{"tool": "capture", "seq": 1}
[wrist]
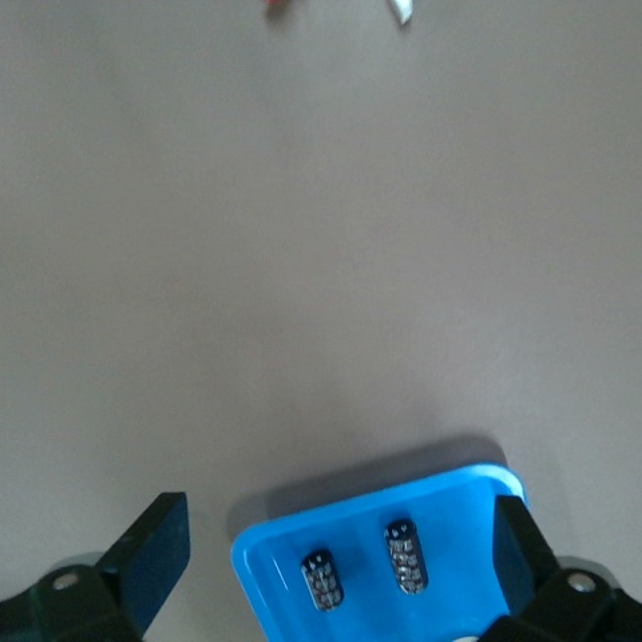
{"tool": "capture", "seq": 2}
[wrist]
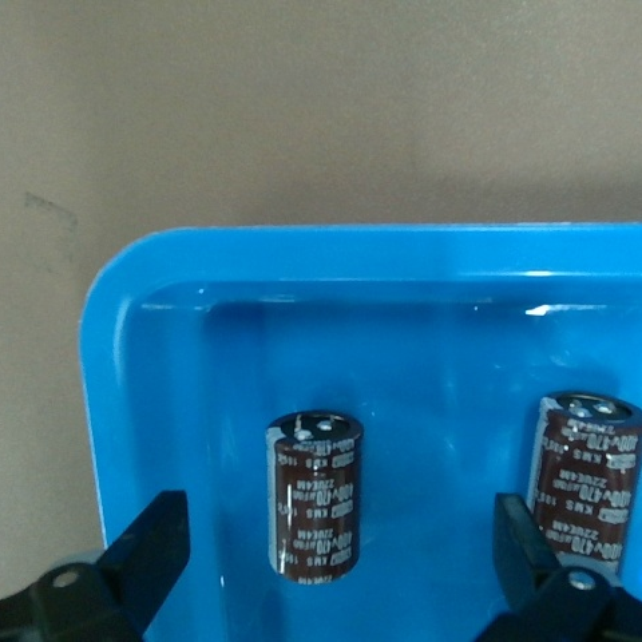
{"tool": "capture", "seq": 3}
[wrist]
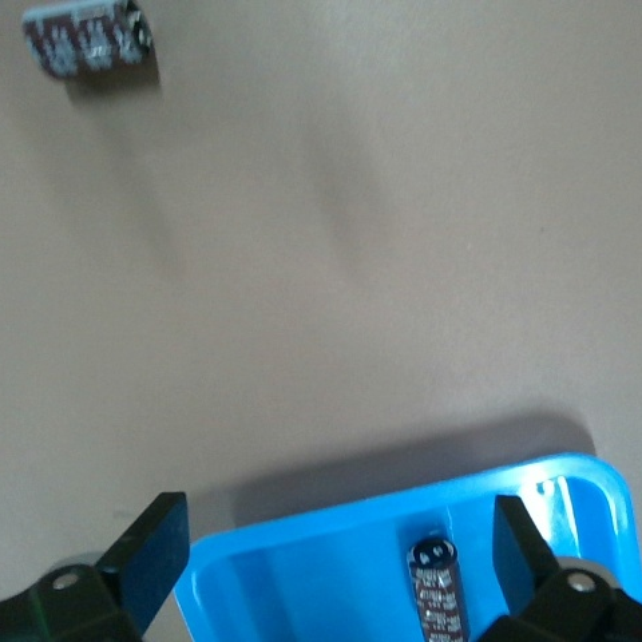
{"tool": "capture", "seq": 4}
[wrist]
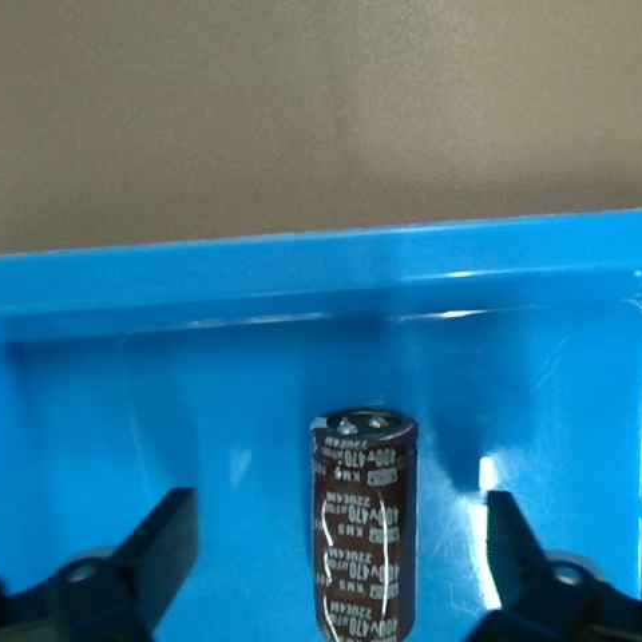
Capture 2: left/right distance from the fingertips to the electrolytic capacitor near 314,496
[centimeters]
left: 0.7 centimeters
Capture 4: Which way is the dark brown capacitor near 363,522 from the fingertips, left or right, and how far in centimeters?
right: 0.8 centimeters
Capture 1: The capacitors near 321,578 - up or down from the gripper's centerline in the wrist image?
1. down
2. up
1. down
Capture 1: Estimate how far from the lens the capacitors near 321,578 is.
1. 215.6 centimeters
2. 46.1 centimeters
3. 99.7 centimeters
2. 46.1 centimeters
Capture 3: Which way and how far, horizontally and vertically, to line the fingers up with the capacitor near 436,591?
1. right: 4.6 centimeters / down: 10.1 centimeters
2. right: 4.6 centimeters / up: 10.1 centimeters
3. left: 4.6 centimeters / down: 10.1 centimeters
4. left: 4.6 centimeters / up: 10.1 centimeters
1. right: 4.6 centimeters / down: 10.1 centimeters
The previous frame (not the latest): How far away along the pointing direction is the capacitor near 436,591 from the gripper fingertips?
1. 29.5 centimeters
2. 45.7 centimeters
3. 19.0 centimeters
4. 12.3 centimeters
4. 12.3 centimeters
